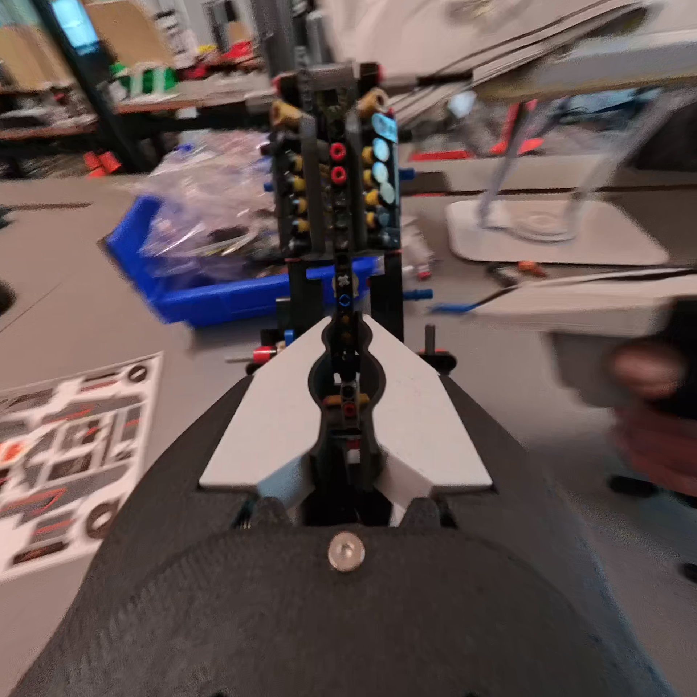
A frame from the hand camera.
Point (600, 379) is at a depth of 12.9 centimetres.
The photo places point (121, 210) at a depth of 53.5 centimetres.
The distance from the camera to point (615, 261) is 33.0 centimetres.
Point (615, 261) and point (600, 379) sit about 29.8 centimetres from each other.
Measured in 3D, the distance from point (121, 210) to point (174, 231) is 40.1 centimetres.
The vector from point (343, 636) to point (528, 351) has a length of 27.1 centimetres.
Looking at point (583, 147) and point (343, 636), the camera sits closer to point (343, 636).
